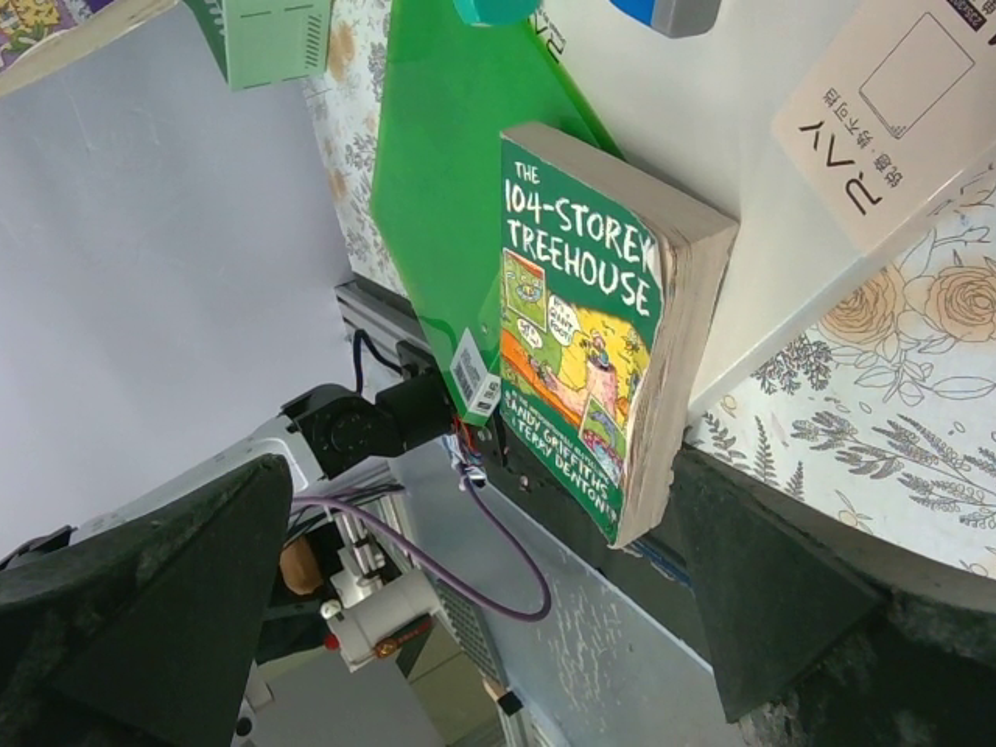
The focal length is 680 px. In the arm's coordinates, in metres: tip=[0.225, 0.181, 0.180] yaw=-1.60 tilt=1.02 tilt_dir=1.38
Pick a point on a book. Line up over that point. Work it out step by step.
Book: pixel (617, 245)
Spot straight below the gripper: (941, 242)
Offset right in the picture ≈ -0.101 m
Offset up in the picture ≈ -0.037 m
Picture right, in the arm's axes = (cos(yaw), sin(yaw)) = (cos(-1.60), sin(-1.60)) = (-0.029, -1.000)
Picture up, in the arm's axes = (-sin(yaw), cos(yaw)) = (1.000, -0.029)
Move = offset right × picture right + offset up × picture up = -0.101 × (-0.029, -1.000) + (-0.037) × (1.000, -0.029) = (-0.034, 0.102) m
Target = tip + move = (0.225, 0.181) + (-0.034, 0.102) = (0.191, 0.283) m
Length of the move = √((-0.034)² + 0.102²) = 0.108 m
Lined up before moving (within 0.02 m)? 0.108 ≥ 0.02, so no
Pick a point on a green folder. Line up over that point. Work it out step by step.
Green folder: pixel (475, 77)
Spot straight below the gripper: (941, 242)
Offset right in the picture ≈ -0.277 m
Offset up in the picture ≈ -0.022 m (measured parallel to the ground, though from here the point appears above the landing spot)
Picture right, in the arm's axes = (cos(yaw), sin(yaw)) = (cos(-1.60), sin(-1.60)) = (-0.029, -1.000)
Picture up, in the arm's axes = (-sin(yaw), cos(yaw)) = (1.000, -0.029)
Move = offset right × picture right + offset up × picture up = -0.277 × (-0.029, -1.000) + (-0.022) × (1.000, -0.029) = (-0.014, 0.278) m
Target = tip + move = (0.225, 0.181) + (-0.014, 0.278) = (0.211, 0.459) m
Length of the move = √((-0.014)² + 0.278²) = 0.278 m
Lined up before moving (within 0.02 m)? 0.278 ≥ 0.02, so no
